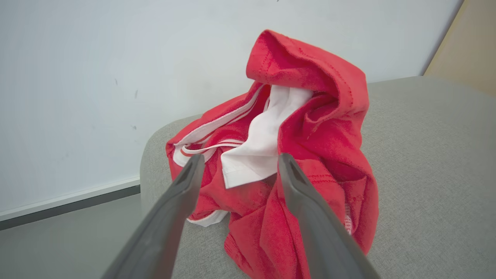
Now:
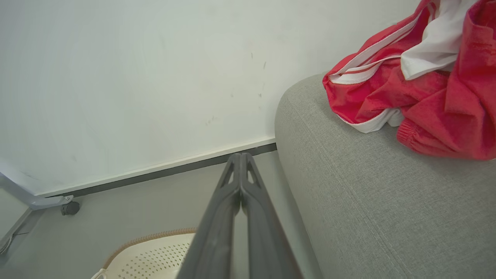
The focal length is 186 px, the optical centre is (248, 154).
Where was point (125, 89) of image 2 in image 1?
out of view
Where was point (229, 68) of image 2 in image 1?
[83, 93]
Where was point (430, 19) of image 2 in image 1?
[265, 104]
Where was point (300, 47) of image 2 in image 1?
[180, 80]
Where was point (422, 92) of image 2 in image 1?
[244, 206]
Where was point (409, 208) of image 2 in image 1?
out of view
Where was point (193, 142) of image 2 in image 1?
[38, 183]
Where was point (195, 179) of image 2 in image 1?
[44, 231]
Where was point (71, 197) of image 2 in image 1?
out of view
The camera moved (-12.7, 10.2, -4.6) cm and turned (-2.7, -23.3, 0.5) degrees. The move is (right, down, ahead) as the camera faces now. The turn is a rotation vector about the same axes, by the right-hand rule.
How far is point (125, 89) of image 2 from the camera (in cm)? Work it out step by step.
In image 1: out of view, so can't triangulate
Depth by eye ~ 56.8 cm
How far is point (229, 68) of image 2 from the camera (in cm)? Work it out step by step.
In image 1: (83, 93)
Lens distortion: too large to triangulate
Depth by eye ~ 55.6 cm
